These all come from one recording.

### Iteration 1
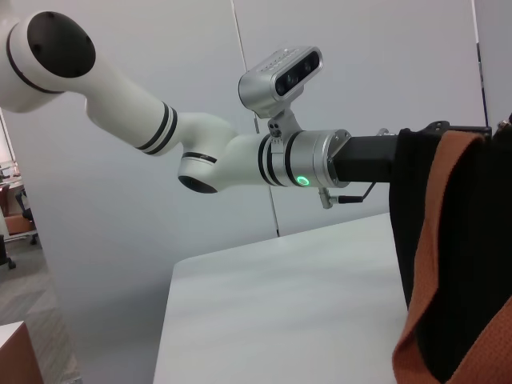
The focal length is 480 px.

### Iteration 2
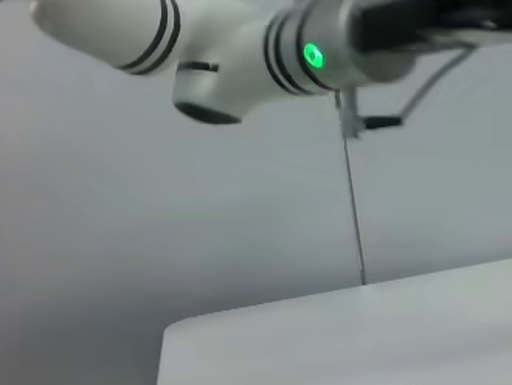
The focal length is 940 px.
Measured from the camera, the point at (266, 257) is 882 millimeters away.
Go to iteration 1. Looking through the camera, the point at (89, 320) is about 842 millimeters away.
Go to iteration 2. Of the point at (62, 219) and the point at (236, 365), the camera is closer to the point at (236, 365).
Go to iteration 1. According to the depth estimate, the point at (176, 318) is 604 millimeters from the camera.
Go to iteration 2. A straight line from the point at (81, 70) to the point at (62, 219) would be 133 millimeters long.
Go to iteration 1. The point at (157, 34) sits 772 millimeters from the camera.
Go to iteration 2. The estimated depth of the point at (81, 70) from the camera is 839 millimeters.
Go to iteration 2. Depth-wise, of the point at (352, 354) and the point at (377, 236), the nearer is the point at (352, 354).
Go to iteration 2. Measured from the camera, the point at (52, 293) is 873 millimeters away.
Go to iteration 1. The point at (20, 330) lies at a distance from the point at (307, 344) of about 925 millimeters.
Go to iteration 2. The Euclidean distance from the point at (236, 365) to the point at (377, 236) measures 215 millimeters.
